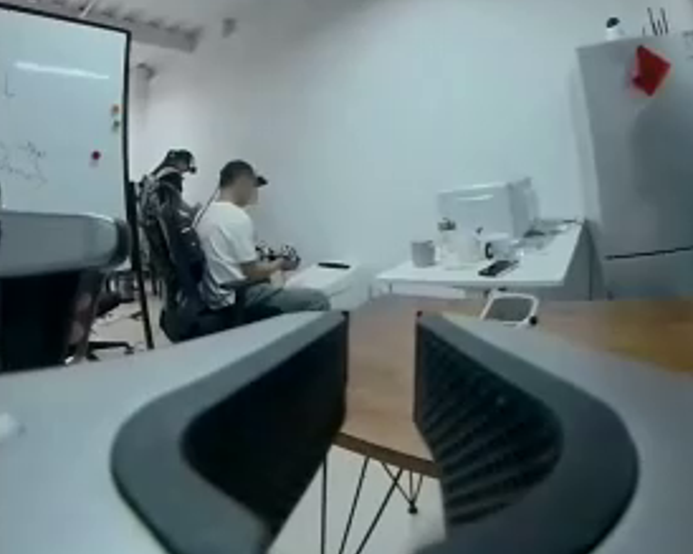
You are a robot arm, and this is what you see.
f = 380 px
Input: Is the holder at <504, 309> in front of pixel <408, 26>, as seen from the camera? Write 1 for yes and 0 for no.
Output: 1
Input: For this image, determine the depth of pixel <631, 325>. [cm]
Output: approximately 69 centimeters
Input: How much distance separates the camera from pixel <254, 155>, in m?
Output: approximately 3.46 meters
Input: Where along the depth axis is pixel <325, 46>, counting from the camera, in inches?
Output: approximately 105 inches
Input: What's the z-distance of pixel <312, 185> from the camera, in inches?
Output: approximately 120 inches
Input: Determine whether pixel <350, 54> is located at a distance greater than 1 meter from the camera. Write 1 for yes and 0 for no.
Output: 1
